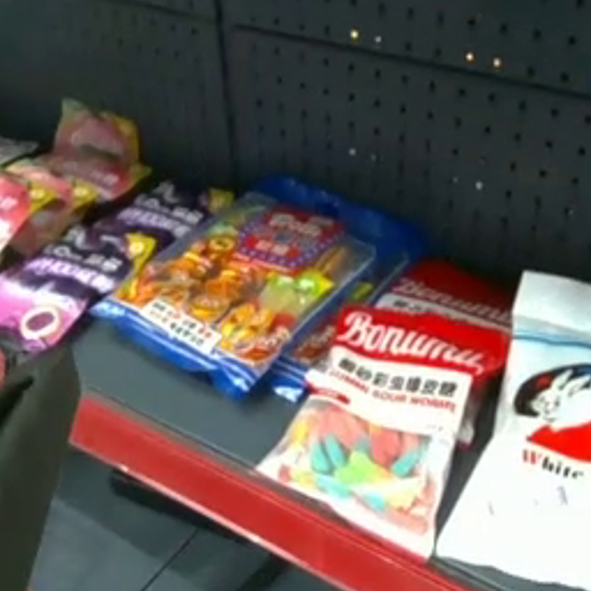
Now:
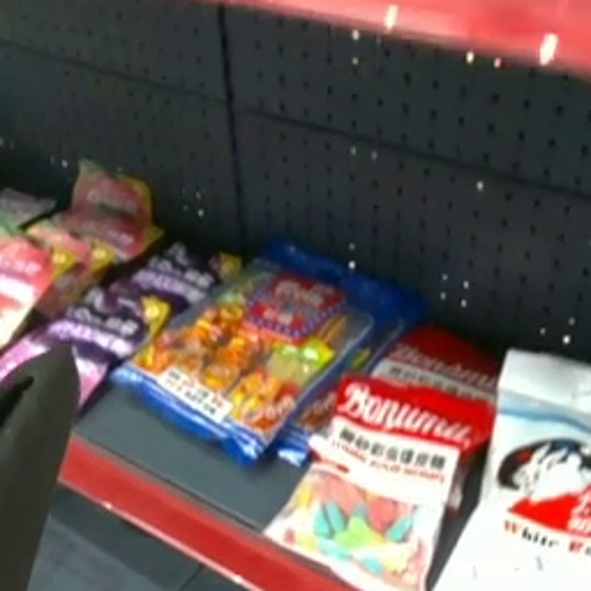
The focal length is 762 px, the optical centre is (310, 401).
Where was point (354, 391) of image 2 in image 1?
[355, 320]
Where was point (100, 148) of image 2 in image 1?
[83, 80]
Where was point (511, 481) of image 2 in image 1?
[529, 408]
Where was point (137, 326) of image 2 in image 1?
[120, 262]
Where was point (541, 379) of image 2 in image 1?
[560, 303]
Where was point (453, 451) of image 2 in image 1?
[465, 377]
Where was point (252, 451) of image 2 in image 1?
[243, 383]
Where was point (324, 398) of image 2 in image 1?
[322, 331]
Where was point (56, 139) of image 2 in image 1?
[38, 75]
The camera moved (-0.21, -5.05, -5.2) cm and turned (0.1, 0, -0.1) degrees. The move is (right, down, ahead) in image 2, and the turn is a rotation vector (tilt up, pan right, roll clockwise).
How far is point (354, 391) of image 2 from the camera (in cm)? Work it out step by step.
In image 1: (355, 320)
Lens distortion: small
With the camera's turn undone = (355, 320) rotated by (-0.1, 0, 0.1) degrees = (355, 321)
Disparity in y = 321 − 391 = -70 px
Pixels from centre = 321 − 401 = -80 px
Depth = (focal length × move down − pixels from centre × move ahead) ÷ disparity = (762 × (-5.05) − (-80) × (-5.2)) ÷ (-70) = (-3848.1 − 416) ÷ (-70) = -4264.1 ÷ (-70) = 60.9 cm
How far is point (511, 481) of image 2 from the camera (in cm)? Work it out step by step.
In image 1: (529, 408)
Lens distortion: small
With the camera's turn undone = (529, 408) rotated by (-0.1, 0, 0.1) degrees = (529, 410)
Disparity in y = 410 − 481 = -71 px
Pixels from centre = 410 − 401 = 9 px
Depth = (focal length × move down − pixels from centre × move ahead) ÷ disparity = (762 × (-5.05) − 9 × (-5.2)) ÷ (-71) = (-3848.1 − (-46.8)) ÷ (-71) = -3801.3 ÷ (-71) = 53.5 cm
